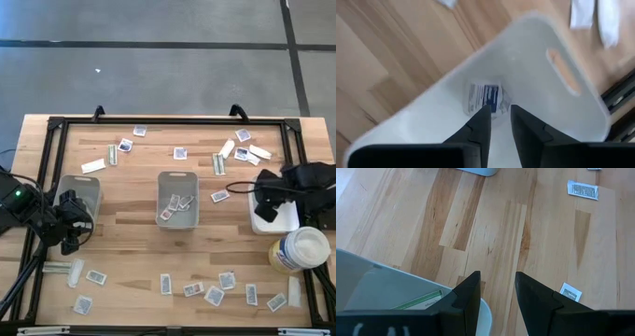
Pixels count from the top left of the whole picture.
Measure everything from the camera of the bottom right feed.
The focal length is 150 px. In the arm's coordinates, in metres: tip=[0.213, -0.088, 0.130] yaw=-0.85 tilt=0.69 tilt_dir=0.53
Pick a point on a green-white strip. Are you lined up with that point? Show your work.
Green-white strip: pixel (418, 301)
Where the gripper would land if it went straight down: (480, 293)
Offset right in the image ≈ -0.090 m
Offset up in the image ≈ -0.011 m
Image right, in the arm's axes = (cos(yaw), sin(yaw)) = (cos(-0.85), sin(-0.85)) = (0.660, -0.751)
Image up, in the arm's axes = (-sin(yaw), cos(yaw)) = (0.751, 0.660)
Move = offset right × image right + offset up × image up = -0.090 × (0.660, -0.751) + (-0.011) × (0.751, 0.660) = (-0.068, 0.060) m
New position = tip + move = (0.213, -0.088) + (-0.068, 0.060) = (0.145, -0.028) m
Length of the move = √((-0.068)² + 0.060²) = 0.091 m
Lined up (within 0.02 m)? 0.091 ≥ 0.02, so no
